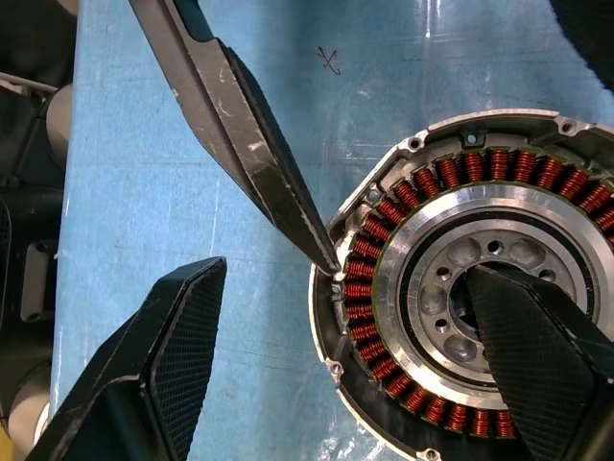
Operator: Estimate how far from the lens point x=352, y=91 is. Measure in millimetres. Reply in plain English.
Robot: From where the picture was taken, point x=352, y=91 is about 145 mm away.
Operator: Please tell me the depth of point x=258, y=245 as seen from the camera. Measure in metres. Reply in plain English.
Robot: Along the camera's viewing axis, point x=258, y=245 is 0.154 m out.
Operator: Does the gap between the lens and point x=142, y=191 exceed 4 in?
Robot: Yes.
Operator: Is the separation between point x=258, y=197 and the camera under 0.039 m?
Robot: No.
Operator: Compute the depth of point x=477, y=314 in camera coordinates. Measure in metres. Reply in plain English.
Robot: The depth of point x=477, y=314 is 0.096 m.
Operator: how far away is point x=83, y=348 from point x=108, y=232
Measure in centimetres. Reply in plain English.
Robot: The real-world distance between point x=108, y=232 and point x=83, y=348 is approximately 5.6 cm.
